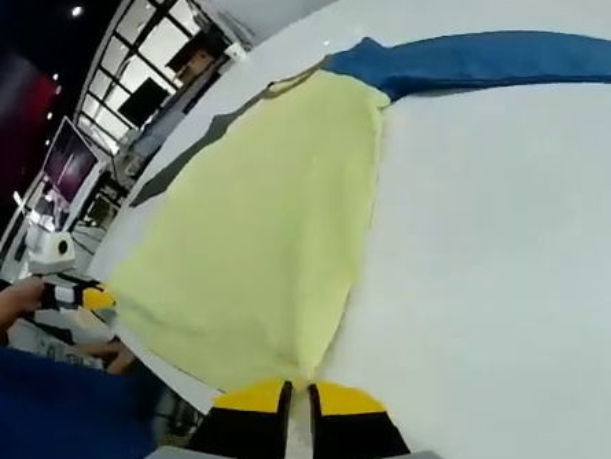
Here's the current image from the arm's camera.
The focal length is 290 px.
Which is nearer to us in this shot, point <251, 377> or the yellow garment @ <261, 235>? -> point <251, 377>
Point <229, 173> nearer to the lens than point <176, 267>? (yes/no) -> no
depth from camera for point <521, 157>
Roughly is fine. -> approx. 14 centimeters
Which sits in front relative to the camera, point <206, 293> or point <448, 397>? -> point <448, 397>
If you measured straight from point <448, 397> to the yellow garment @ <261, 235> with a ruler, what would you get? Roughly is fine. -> approx. 18 centimeters
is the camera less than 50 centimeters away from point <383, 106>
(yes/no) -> yes
